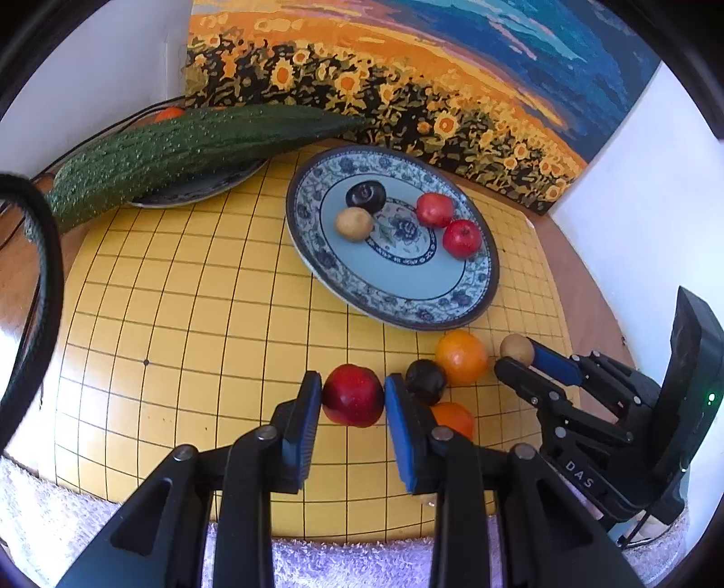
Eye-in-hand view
**Question:** The surface at (523, 127) — depth?
**Answer:** 21.6 centimeters

**Question:** At which pixel can you see a plate, and how far away, in centimeters? Answer 'N/A' if you can't see it.
**Answer:** (475, 312), 17.6 centimeters

**Question:** From the camera, how far is the surface at (333, 429)?
**Answer:** 14.1 centimeters

